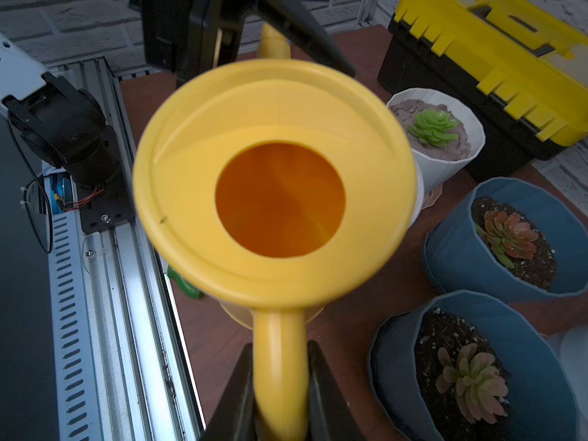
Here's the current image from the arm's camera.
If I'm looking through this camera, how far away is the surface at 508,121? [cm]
39.2 cm.
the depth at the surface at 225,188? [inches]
3.3 in.
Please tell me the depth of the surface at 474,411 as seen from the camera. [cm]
23.3 cm.
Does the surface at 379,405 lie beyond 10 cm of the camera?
Yes.
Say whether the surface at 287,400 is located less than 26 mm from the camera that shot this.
No.
